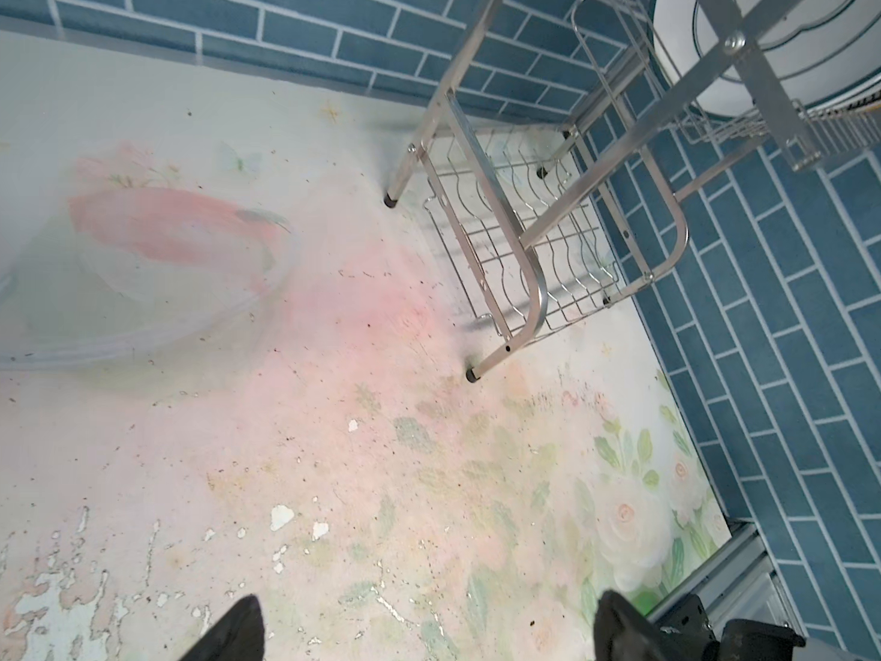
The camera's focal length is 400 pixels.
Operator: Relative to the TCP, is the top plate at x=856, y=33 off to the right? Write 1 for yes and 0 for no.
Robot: 1
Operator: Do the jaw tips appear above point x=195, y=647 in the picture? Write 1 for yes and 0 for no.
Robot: 1.
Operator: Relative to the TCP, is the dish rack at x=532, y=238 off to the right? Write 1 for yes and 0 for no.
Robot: 1
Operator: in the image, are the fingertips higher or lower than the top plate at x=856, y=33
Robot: The fingertips are lower in the image.
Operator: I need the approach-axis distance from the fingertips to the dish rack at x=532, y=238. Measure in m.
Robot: 0.288 metres ahead.
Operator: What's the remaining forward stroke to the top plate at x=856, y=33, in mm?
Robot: That'd be 242 millimetres.
